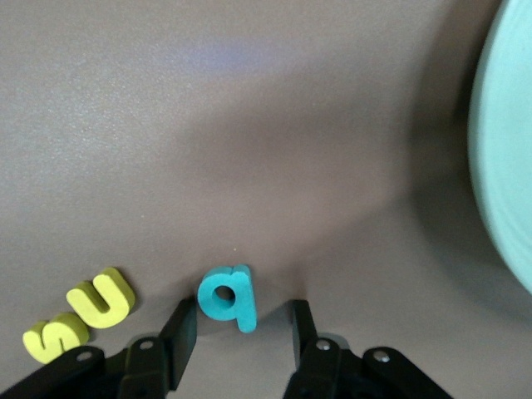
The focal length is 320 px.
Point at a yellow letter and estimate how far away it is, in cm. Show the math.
Location: (102, 307)
Opposite edges: (81, 316), (126, 282)
Span in the image = sqrt((126 - 81)**2 + (316 - 282)**2) = 56 px
Physical span ~ 2.5 cm
Depth = focal length * physical span / span in the image = 320 * 2.5 / 56 = 14.3 cm
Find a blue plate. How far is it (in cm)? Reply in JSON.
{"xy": [492, 179], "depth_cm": 11.4}
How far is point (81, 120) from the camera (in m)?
0.13
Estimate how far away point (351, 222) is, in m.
0.14
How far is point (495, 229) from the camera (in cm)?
11.8
